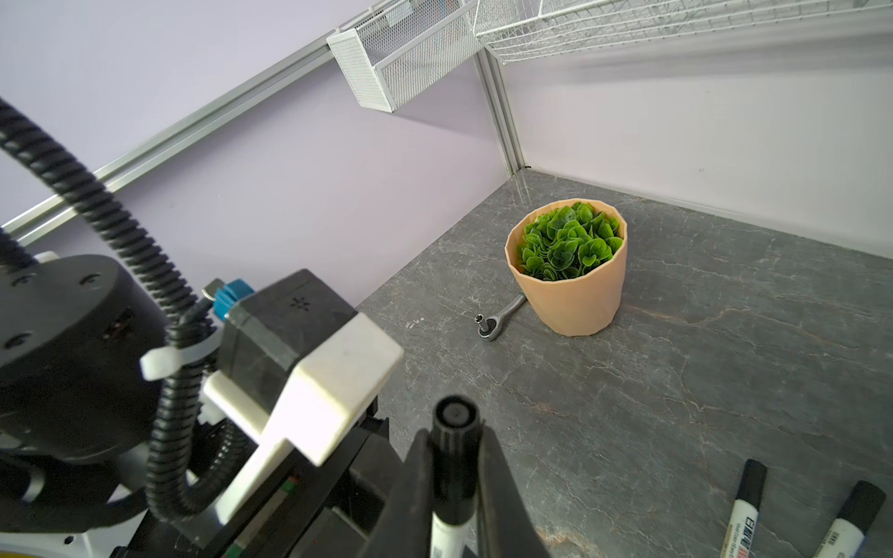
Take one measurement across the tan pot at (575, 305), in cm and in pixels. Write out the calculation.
True span ≈ 13.2 cm
Edge pixels: (507, 259), (624, 273)
Apparent span = √((624 − 507)² + (273 − 259)²) = 118 px
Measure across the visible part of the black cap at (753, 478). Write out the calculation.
True span ≈ 3.3 cm
Edge pixels: (747, 502), (759, 461)
Apparent span = √((759 − 747)² + (502 − 461)²) = 43 px
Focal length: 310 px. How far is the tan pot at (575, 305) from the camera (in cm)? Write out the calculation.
Distance from the camera = focal length × true span ÷ apparent span = 310 × 13.2 ÷ 118 = 34.7 cm
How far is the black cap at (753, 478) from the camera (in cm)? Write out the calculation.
Distance from the camera = focal length × true span ÷ apparent span = 310 × 3.3 ÷ 43 = 23.8 cm
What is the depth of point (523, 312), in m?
0.476
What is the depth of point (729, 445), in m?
0.284
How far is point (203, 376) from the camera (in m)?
0.106
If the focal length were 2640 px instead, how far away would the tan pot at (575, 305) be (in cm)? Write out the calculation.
Distance from the camera = focal length × true span ÷ apparent span = 2640 × 13.2 ÷ 118 = 295.3 cm
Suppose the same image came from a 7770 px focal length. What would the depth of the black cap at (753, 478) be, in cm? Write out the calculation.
Distance from the camera = focal length × true span ÷ apparent span = 7770 × 3.3 ÷ 43 = 596.3 cm
